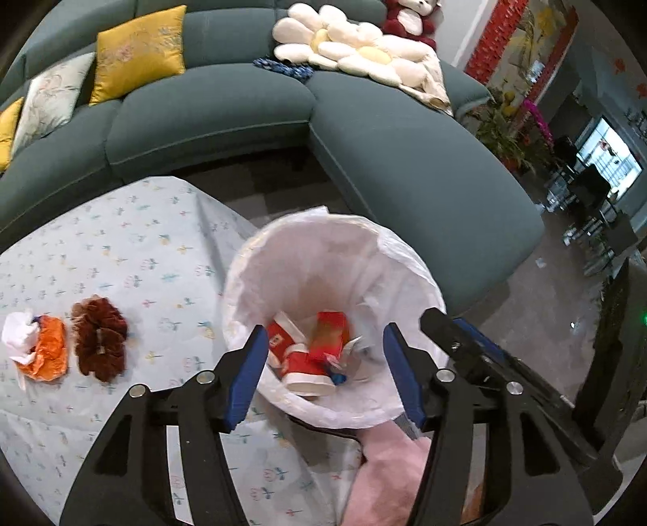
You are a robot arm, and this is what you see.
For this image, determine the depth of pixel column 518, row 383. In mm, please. 65 mm
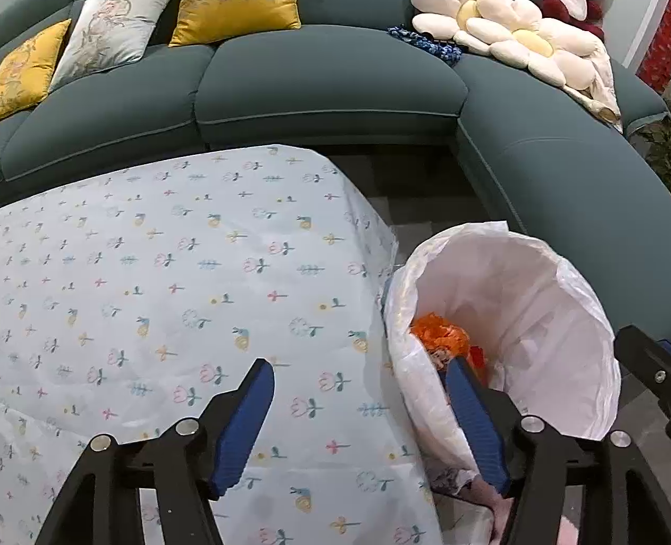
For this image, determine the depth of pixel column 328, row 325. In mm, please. 270 mm
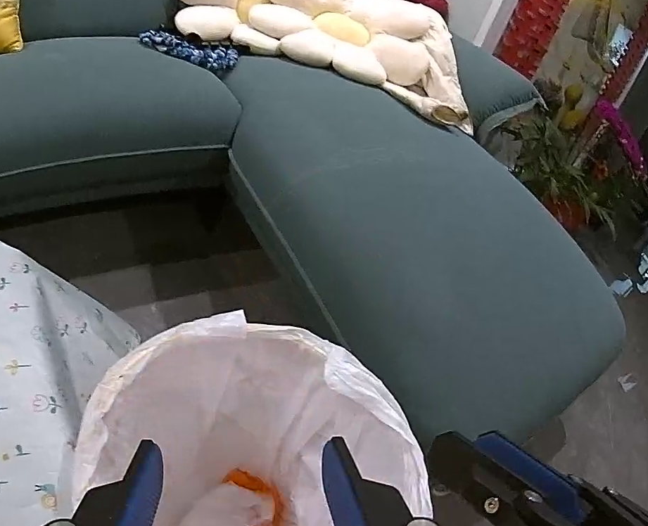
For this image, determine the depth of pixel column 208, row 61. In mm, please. 906 mm
